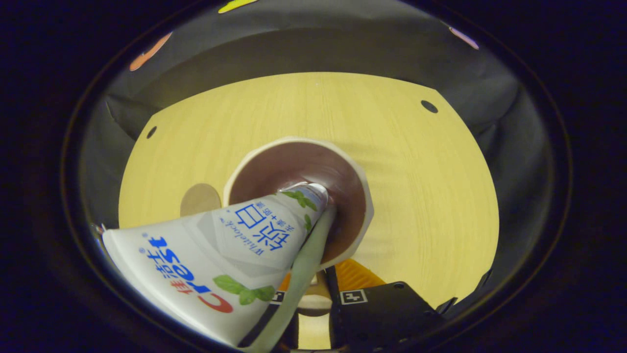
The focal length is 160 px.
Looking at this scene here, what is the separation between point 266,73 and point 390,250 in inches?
19.66

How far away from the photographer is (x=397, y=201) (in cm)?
18.6

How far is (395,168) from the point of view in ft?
0.66

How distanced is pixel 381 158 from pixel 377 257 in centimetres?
15.3

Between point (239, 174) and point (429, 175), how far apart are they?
25.1 cm

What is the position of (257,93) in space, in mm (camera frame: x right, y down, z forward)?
(-122, -209, 269)

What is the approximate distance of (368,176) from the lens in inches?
7.82

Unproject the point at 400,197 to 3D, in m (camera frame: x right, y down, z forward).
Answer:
(0.115, 0.025, 0.188)

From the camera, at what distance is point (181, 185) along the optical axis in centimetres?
19.4

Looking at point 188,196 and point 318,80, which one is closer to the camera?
point 188,196

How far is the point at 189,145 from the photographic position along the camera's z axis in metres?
0.22

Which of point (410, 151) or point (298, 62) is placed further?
point (298, 62)

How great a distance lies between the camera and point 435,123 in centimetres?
23.9

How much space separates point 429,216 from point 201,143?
39.7 cm

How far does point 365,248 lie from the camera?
166mm

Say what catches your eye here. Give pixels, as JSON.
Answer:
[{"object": "cup", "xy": [350, 164]}]

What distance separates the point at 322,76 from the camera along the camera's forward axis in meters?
0.29
